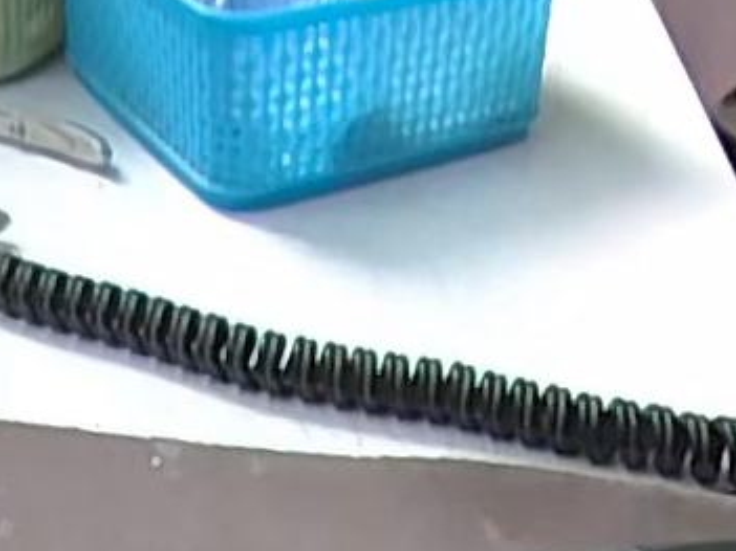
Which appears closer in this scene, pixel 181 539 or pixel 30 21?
pixel 181 539

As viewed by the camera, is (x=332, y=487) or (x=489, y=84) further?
(x=489, y=84)

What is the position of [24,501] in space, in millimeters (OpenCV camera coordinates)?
(-75, 49, 300)

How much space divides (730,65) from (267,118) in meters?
1.67

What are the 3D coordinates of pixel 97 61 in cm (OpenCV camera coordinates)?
(-9.0, -7.1, 45.6)

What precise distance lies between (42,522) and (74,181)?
0.518 feet

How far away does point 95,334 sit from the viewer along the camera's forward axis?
35.0cm

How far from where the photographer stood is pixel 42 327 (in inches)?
13.96

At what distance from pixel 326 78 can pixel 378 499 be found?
0.483 feet

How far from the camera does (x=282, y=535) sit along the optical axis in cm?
29.7

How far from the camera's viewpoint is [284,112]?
403mm

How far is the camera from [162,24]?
0.41m

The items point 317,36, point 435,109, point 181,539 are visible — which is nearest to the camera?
point 181,539

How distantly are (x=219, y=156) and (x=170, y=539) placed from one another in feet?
0.47

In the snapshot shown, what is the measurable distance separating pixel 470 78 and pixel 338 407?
0.471 feet

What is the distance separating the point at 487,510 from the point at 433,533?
0.01 m

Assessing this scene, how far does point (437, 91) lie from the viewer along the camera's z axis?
430mm

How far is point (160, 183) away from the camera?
16.88 inches

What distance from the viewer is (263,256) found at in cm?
40.9

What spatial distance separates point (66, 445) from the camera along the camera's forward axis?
315 mm

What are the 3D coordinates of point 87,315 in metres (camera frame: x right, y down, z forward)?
(-0.072, 0.010, 0.351)

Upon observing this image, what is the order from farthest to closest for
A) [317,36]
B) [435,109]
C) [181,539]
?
[435,109], [317,36], [181,539]

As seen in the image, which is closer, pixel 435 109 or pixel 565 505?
pixel 565 505
